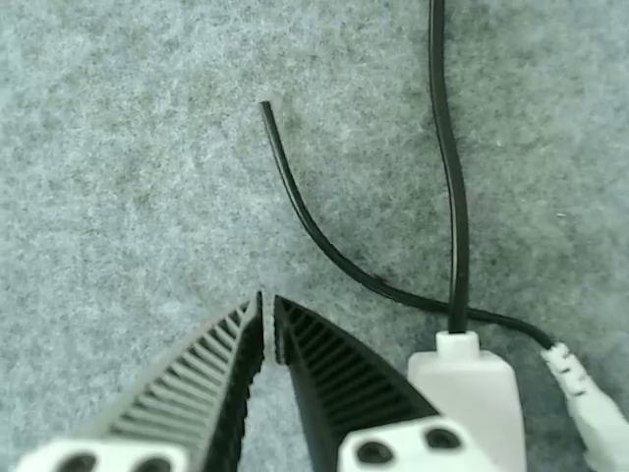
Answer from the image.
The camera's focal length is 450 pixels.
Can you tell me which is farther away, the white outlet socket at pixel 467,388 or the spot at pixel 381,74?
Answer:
the spot at pixel 381,74
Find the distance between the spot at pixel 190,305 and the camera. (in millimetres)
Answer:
143 mm
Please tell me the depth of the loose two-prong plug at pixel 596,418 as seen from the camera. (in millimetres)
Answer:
117 mm
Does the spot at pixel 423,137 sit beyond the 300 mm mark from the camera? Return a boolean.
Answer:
false
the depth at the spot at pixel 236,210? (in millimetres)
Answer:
143 mm
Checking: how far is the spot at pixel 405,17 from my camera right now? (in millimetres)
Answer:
141 mm
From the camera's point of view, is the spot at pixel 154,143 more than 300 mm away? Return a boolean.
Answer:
false
